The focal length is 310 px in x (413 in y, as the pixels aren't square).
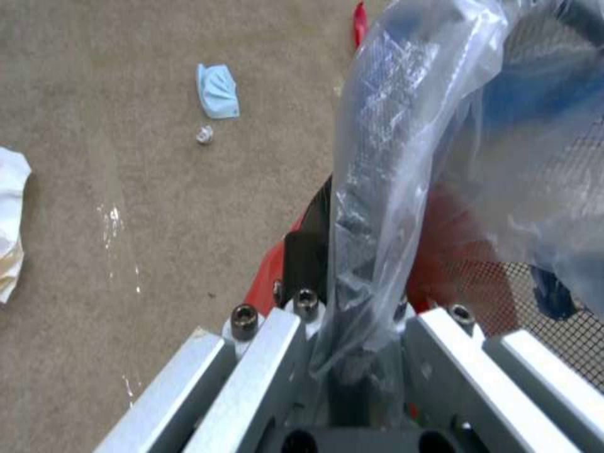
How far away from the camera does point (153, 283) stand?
0.48 metres

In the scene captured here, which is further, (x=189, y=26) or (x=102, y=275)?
(x=189, y=26)

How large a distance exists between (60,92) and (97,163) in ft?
0.53

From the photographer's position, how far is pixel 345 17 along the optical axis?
937mm

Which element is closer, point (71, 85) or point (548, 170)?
point (548, 170)

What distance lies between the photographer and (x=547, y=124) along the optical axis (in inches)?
5.49

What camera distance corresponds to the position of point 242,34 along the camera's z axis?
79.3 cm

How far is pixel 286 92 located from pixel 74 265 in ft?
1.63

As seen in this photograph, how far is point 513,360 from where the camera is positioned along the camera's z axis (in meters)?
0.08

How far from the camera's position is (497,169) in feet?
0.49

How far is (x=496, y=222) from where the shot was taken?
16.4 centimetres

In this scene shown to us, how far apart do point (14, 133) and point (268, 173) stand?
446mm

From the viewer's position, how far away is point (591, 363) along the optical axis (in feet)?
0.58

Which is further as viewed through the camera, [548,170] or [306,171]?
[306,171]

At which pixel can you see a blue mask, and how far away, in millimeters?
(216,92), 644 millimeters

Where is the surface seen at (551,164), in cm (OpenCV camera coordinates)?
(12.1, -2.3, 14.8)

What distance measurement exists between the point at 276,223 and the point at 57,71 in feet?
1.65

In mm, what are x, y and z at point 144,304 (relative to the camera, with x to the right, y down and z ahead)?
(-237, 86, 460)
